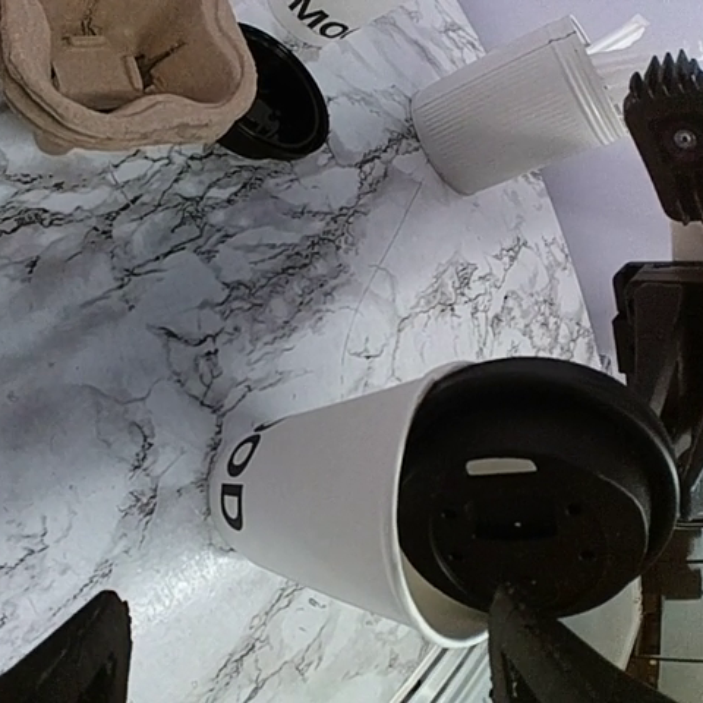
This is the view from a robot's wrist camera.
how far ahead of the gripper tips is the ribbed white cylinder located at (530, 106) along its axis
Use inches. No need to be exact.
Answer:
The ribbed white cylinder located at (530, 106): 11 inches.
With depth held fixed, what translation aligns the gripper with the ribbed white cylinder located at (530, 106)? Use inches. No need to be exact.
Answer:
Correction is 6 inches to the right and 5 inches up.
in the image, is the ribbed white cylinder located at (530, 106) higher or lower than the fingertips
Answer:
The ribbed white cylinder located at (530, 106) is higher in the image.
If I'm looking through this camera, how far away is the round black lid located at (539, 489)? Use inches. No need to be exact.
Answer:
The round black lid located at (539, 489) sits about 4 inches away.
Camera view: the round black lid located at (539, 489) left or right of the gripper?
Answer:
Going by the photo, right.
